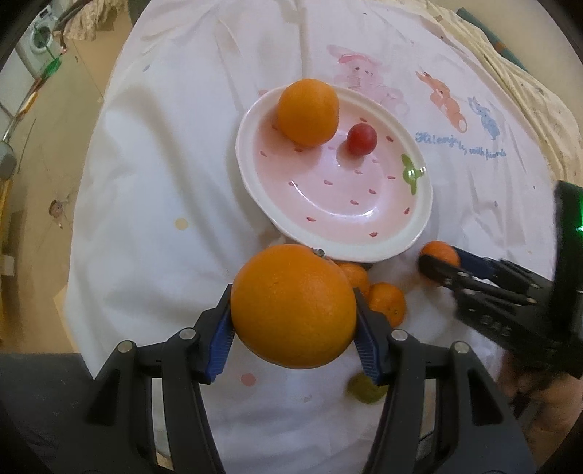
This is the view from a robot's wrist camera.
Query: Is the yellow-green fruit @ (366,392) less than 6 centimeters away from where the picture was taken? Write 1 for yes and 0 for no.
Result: 0
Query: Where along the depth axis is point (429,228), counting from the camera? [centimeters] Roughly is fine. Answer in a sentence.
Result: It's 22 centimeters away.
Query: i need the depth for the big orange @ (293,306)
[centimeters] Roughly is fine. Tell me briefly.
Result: Close to 8 centimeters.
